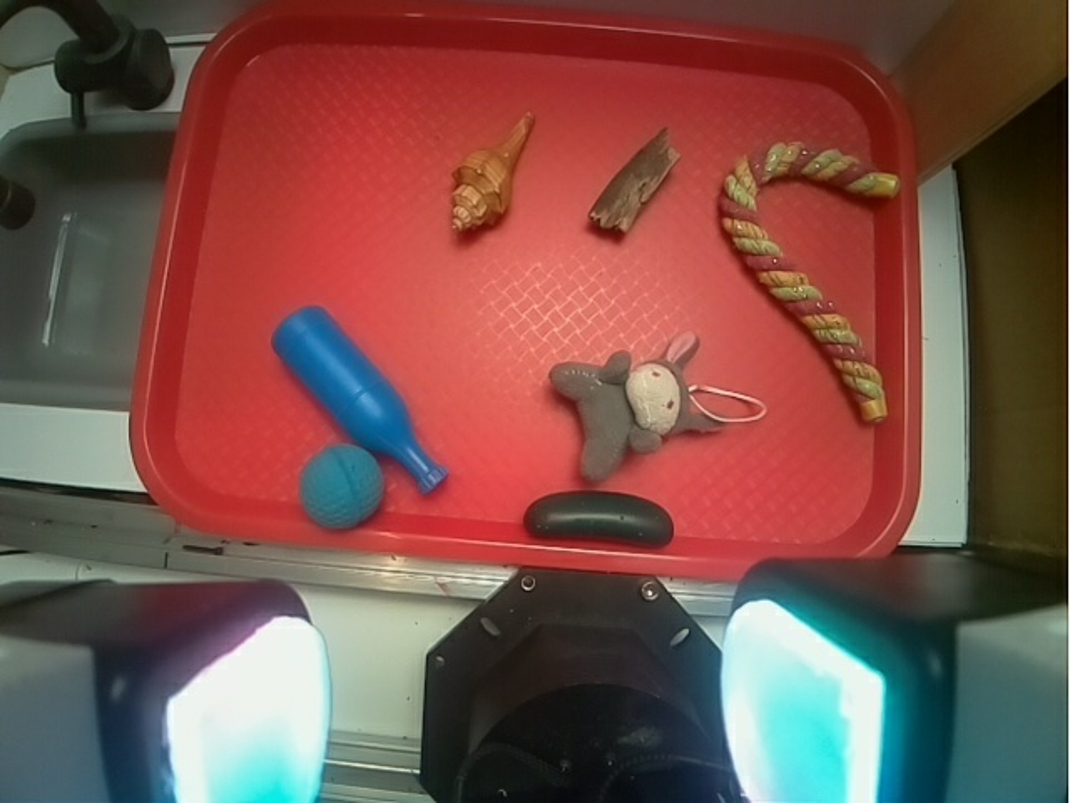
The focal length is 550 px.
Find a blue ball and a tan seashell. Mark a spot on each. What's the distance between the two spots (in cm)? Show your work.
Blue ball: at (341, 487), depth ≈ 26.1 cm
Tan seashell: at (489, 176), depth ≈ 27.8 cm
Difference in the image plane ≈ 17.0 cm
Depth difference = 27.8 - 26.1 = 1.7 cm
Distance = √(difference in the image plane² + depth difference²) = √(17.0² + 1.7²) = 17.1 cm
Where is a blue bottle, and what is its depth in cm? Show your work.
Location: (356, 393)
Opposite edges: (287, 317), (437, 486)
Size in pixels = √((437 - 287)² + (486 - 317)²) = 226 px
Real size ≈ 11.2 cm
Distance = focal length · real size / size in pixels = 550 · 11.2 / 226 = 27.3 cm
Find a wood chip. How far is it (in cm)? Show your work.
Location: (634, 179)
Opposite edges: (603, 228), (668, 137)
Size in pixels = √((668 - 603)² + (228 - 137)²) = 112 px
Real size ≈ 6.0 cm
Distance = focal length · real size / size in pixels = 550 · 6.0 / 112 = 29.5 cm
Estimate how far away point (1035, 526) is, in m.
0.25
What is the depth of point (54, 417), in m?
0.30
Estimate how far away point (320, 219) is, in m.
0.30
